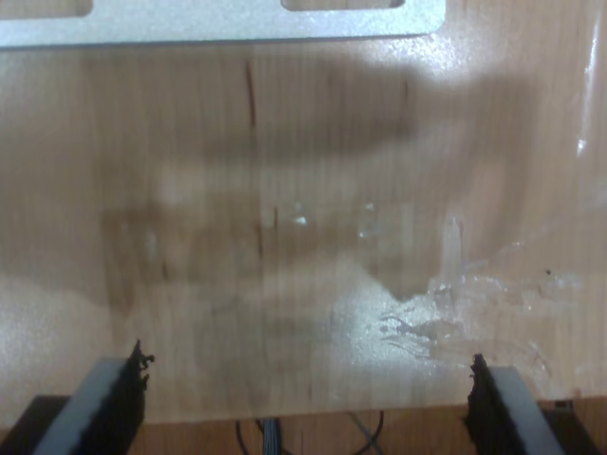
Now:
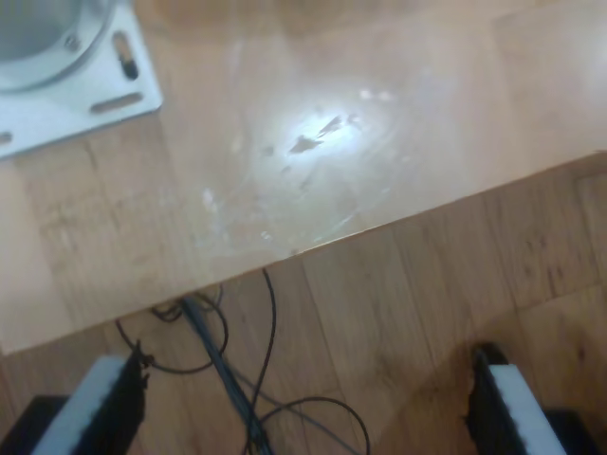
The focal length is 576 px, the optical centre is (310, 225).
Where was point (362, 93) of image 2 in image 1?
out of view
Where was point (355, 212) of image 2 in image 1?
out of view
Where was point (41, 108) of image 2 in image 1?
out of view
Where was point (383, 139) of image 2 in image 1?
out of view
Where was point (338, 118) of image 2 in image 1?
out of view
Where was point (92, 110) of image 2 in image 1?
out of view
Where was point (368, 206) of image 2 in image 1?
out of view
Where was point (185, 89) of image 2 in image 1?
out of view
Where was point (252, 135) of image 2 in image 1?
out of view
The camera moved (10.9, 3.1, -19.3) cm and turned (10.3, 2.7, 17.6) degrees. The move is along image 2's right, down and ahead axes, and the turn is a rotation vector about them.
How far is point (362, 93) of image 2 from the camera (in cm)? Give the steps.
Match in image 1: out of view, so can't triangulate
Depth by eye ≈ 36.1 cm
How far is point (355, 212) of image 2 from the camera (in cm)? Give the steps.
Match in image 1: out of view, so can't triangulate
Depth by eye ≈ 36.9 cm
